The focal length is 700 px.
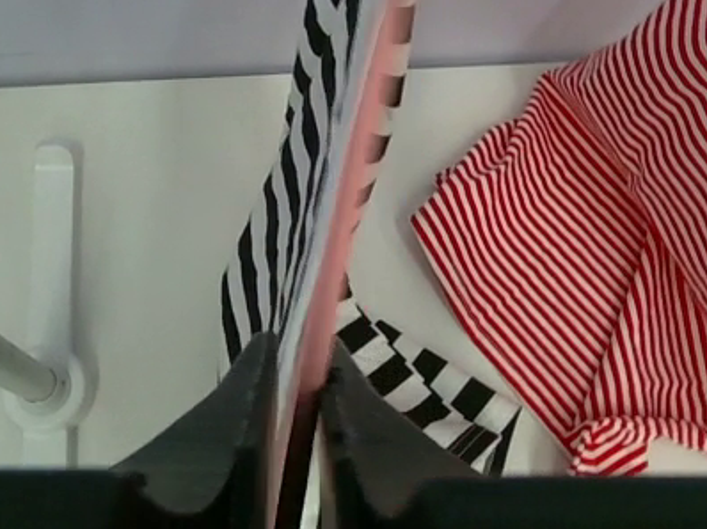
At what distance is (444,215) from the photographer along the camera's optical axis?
51.7 centimetres

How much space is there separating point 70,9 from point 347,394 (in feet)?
1.49

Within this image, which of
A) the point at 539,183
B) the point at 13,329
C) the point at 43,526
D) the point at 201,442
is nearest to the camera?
the point at 43,526

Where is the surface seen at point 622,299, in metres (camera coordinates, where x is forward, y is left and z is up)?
(0.535, -0.202, -0.026)

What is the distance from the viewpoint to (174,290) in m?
0.51

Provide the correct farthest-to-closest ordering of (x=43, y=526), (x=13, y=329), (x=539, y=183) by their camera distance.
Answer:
1. (x=539, y=183)
2. (x=13, y=329)
3. (x=43, y=526)

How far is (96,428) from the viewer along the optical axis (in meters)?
0.47

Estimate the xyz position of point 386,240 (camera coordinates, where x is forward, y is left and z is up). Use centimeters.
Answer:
(53.9, -2.5, 1.9)

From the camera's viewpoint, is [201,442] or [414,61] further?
[414,61]

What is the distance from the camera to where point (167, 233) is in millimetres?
520

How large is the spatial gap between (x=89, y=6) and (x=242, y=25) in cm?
10.9

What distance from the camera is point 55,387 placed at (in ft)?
1.44

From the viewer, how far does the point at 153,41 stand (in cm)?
51.2

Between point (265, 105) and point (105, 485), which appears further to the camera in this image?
point (265, 105)

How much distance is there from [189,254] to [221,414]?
437 millimetres

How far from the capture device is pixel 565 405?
0.51 metres

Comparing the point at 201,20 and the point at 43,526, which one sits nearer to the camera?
the point at 43,526

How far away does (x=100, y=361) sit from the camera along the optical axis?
48.7 cm

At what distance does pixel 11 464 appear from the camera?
1.501 feet

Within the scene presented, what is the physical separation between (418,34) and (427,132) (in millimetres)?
77

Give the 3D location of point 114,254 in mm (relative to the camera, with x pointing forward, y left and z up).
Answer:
(511, 180, 7)

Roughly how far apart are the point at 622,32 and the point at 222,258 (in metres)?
0.37

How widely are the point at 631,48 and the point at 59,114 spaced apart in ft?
1.39
